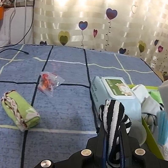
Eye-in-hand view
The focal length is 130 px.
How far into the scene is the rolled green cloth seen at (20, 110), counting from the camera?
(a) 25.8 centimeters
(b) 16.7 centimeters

(a)

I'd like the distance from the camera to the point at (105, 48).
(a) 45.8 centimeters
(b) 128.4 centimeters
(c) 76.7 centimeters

(c)

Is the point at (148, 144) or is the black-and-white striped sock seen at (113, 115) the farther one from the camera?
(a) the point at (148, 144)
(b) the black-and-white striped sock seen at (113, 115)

(a)

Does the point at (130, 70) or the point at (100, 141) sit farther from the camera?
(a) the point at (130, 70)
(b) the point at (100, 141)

(a)

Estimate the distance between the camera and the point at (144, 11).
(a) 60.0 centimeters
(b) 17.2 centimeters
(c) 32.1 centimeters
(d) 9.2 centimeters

(a)

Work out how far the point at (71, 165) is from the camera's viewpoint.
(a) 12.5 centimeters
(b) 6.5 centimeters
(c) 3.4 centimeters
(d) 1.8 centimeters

(b)

